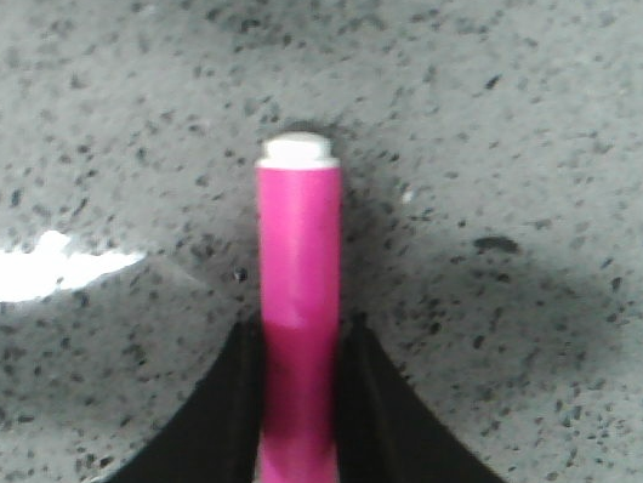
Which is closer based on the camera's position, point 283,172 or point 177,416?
point 177,416

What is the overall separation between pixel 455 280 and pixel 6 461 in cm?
9.9

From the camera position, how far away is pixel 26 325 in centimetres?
11.8

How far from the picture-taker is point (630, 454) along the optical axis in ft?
0.472

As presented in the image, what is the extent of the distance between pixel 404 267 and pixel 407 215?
11 millimetres

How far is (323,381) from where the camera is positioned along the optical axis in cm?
11.3

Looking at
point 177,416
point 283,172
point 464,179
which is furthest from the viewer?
point 464,179

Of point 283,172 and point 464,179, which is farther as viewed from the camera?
point 464,179

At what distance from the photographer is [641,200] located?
13.1 cm

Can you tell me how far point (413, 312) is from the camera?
0.129m

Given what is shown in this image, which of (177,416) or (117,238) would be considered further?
(117,238)

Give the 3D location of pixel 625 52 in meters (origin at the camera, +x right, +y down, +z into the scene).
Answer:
(0.063, -0.039, 0.124)

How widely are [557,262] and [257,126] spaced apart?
2.77 inches

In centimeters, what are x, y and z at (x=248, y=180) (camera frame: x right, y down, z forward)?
(-1.5, -1.2, 11.8)

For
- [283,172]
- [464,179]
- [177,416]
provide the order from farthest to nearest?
1. [464,179]
2. [283,172]
3. [177,416]

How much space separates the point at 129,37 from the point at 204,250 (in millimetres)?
43

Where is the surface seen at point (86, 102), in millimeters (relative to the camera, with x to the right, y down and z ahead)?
(-44, -26, 111)

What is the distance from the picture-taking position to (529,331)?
0.134 m

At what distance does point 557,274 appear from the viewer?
132 mm

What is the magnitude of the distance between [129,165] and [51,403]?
0.166 ft

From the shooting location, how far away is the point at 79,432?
0.407ft

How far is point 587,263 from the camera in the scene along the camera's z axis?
133 millimetres

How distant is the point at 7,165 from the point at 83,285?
2.7 cm
